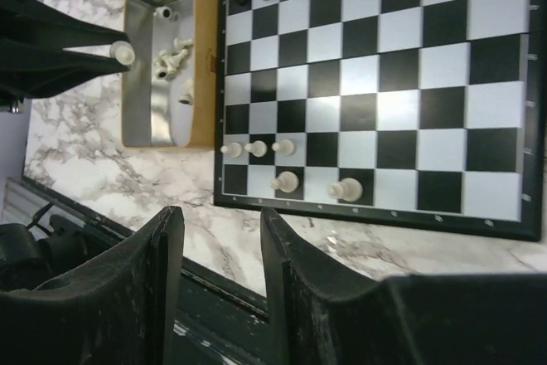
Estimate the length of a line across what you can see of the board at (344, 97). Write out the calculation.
Real span ≈ 27.4 cm
Edges: (218, 94), (545, 103)
Span in pixels = sqrt((545 - 218)^2 + (103 - 94)^2) = 327 px
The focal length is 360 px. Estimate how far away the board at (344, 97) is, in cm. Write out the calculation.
Depth = focal length * real span / span in pixels = 360 * 27.4 / 327 = 30.2 cm
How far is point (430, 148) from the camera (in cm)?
27.4
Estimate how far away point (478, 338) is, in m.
0.030
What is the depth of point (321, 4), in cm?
32.4
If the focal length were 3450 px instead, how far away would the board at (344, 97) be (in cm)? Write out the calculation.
Depth = focal length * real span / span in pixels = 3450 * 27.4 / 327 = 289.1 cm
